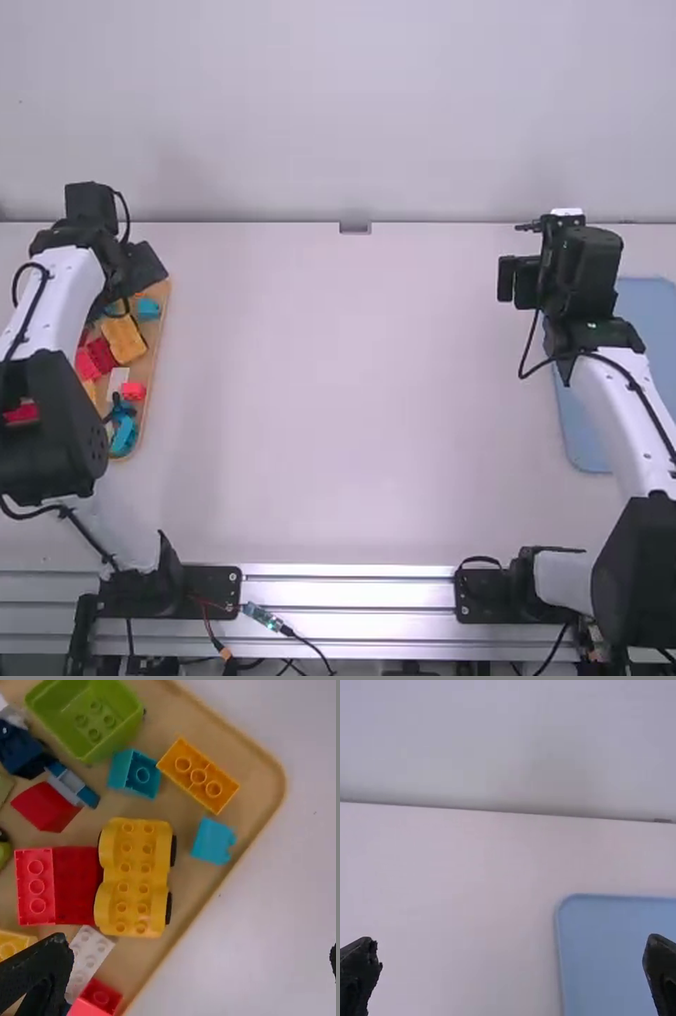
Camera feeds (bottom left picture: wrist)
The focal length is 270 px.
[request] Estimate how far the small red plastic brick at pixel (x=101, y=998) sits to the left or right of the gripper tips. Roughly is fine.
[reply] 8 centimeters to the left or so.
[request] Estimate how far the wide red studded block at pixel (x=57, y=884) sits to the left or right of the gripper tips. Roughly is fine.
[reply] 12 centimeters to the left or so.
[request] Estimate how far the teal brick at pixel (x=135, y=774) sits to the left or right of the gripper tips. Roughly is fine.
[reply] 5 centimeters to the left or so.
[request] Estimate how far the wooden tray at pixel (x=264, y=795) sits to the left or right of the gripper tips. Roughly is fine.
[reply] 6 centimeters to the right or so.
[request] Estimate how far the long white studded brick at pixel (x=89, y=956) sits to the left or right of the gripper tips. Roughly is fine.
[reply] 9 centimeters to the left or so.
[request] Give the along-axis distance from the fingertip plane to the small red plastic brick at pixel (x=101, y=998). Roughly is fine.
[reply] 8 centimeters from the fingertips.
